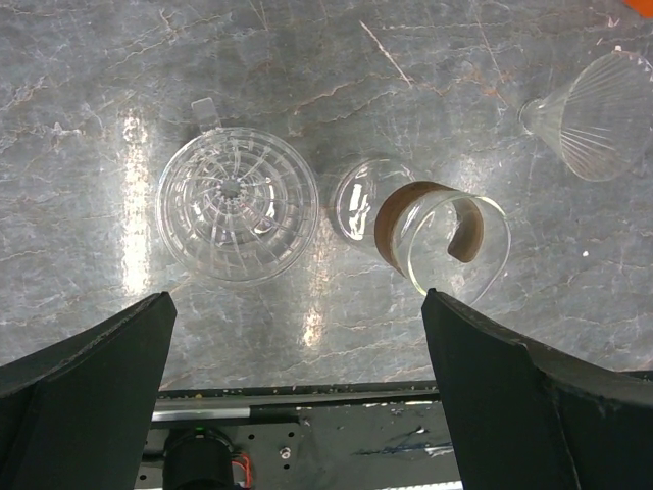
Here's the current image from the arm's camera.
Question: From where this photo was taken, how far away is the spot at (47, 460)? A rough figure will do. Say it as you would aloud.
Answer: Seventy-two millimetres.

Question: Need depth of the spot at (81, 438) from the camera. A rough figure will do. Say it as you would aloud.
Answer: Eighty-three millimetres.

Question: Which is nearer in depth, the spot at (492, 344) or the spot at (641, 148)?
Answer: The spot at (492, 344).

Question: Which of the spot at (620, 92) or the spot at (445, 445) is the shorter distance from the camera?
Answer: The spot at (620, 92).

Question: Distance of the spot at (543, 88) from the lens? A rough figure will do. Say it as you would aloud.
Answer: Four hundred fifteen millimetres.

